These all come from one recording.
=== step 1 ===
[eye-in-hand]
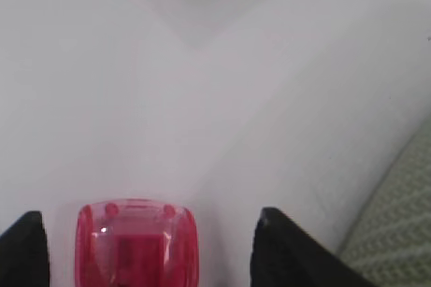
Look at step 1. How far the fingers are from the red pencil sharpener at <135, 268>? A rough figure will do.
About 2 centimeters from the red pencil sharpener at <135, 268>.
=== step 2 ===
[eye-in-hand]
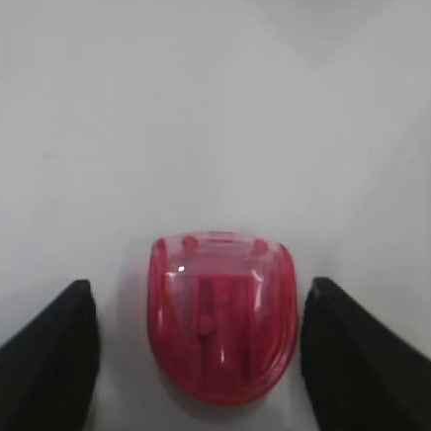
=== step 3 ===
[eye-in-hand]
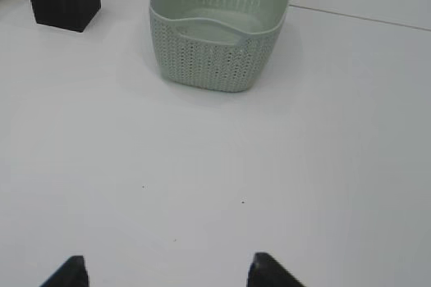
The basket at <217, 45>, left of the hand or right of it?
The basket at <217, 45>? right.
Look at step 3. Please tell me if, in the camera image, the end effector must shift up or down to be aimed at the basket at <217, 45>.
Go up.
